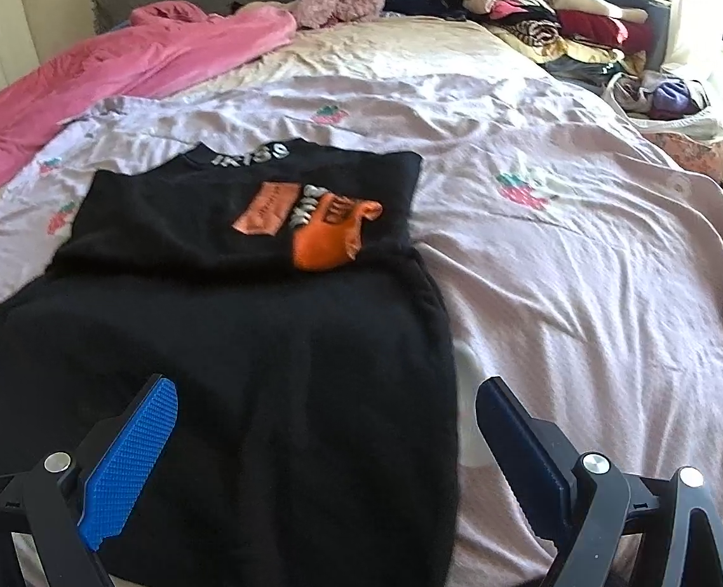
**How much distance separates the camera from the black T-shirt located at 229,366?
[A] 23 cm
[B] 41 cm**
[A] 23 cm

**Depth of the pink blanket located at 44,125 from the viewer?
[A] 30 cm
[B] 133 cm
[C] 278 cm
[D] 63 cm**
[D] 63 cm

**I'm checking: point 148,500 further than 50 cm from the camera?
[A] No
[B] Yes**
[A] No

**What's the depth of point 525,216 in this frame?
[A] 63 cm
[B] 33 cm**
[B] 33 cm

